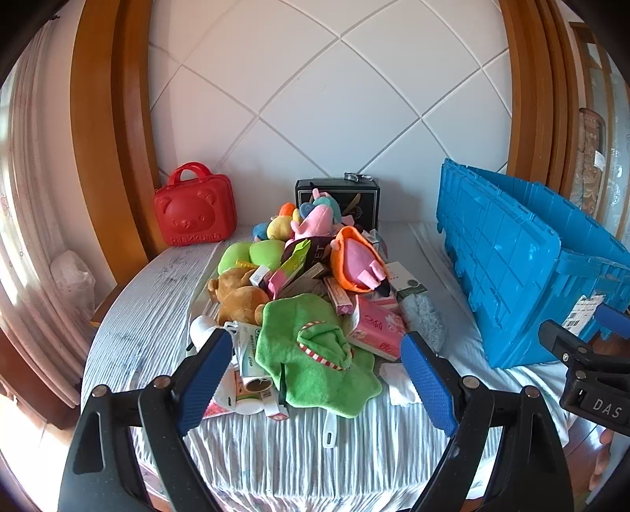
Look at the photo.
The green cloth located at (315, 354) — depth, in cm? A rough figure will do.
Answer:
32 centimeters
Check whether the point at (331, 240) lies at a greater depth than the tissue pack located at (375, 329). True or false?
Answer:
True
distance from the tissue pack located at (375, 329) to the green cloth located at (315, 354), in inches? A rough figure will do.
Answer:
5 inches
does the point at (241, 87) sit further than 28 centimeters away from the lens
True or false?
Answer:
True
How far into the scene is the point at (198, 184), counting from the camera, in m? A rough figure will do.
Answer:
0.71 meters
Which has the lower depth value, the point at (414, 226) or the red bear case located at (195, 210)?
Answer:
The red bear case located at (195, 210)
